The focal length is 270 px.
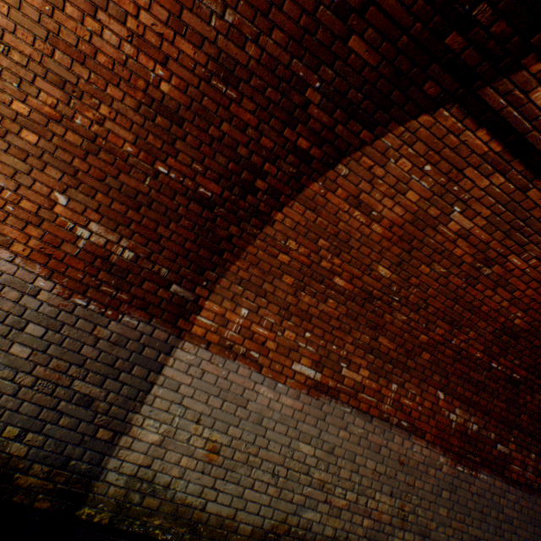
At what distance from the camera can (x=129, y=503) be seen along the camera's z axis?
233 cm

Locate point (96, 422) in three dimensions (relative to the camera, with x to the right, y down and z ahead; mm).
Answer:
(-1513, 1321, 2355)

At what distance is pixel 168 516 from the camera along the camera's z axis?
2406mm

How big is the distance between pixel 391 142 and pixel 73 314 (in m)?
3.34

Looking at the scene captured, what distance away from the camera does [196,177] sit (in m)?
2.77

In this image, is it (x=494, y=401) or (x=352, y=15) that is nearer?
(x=352, y=15)

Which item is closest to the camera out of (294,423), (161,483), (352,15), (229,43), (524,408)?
(352,15)

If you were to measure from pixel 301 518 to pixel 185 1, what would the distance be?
15.9 ft

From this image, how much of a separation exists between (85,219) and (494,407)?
19.0 feet

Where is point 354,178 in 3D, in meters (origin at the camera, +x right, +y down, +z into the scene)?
(0.87, -0.95, 2.81)

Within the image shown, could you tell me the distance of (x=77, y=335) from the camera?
2.42 meters

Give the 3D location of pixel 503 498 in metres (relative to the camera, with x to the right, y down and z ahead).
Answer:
(3.26, 3.19, 3.79)

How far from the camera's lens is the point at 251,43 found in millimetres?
2252

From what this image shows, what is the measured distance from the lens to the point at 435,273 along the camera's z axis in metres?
3.32

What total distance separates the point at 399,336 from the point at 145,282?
3.11m

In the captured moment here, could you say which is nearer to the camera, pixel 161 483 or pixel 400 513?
pixel 161 483

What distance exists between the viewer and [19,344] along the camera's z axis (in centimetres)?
227

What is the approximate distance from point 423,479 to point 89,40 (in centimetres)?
588

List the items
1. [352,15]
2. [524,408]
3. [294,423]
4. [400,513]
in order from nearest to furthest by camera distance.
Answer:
1. [352,15]
2. [294,423]
3. [400,513]
4. [524,408]

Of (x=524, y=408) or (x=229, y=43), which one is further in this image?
(x=524, y=408)

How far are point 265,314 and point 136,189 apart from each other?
1.86 meters

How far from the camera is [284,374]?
301 centimetres

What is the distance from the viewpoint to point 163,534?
237 centimetres
